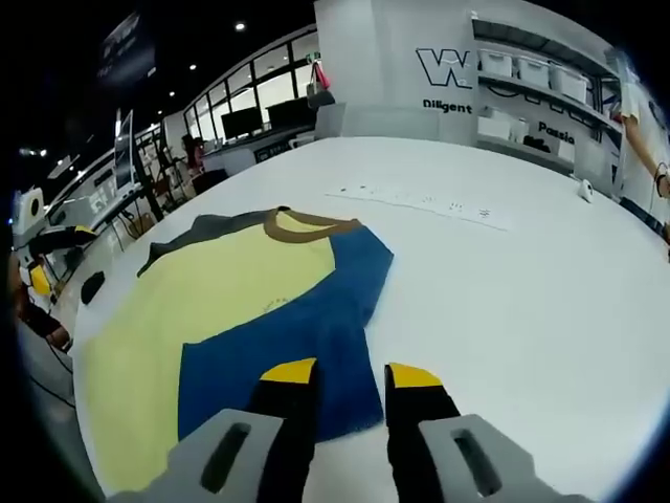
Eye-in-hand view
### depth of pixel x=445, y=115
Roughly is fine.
178cm

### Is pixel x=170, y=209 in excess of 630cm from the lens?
no

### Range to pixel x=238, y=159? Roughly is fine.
187cm

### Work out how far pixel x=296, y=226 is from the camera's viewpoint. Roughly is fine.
28cm

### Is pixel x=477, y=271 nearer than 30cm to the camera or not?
yes

